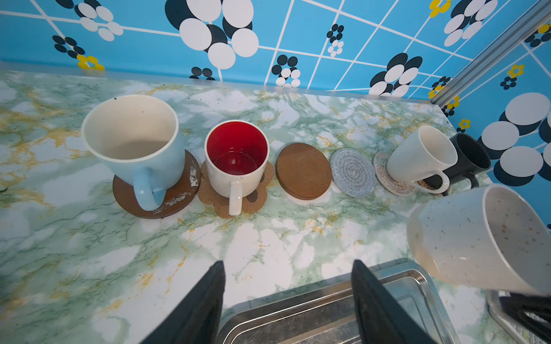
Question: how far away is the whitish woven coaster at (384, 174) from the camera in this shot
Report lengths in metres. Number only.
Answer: 0.421

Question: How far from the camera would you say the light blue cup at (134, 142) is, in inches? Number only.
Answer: 10.0

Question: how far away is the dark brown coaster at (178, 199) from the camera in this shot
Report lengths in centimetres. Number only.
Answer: 28.7

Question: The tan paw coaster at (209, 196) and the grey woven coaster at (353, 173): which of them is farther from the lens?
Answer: grey woven coaster

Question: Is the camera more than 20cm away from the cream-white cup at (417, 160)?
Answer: yes

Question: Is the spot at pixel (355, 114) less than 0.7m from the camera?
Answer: yes

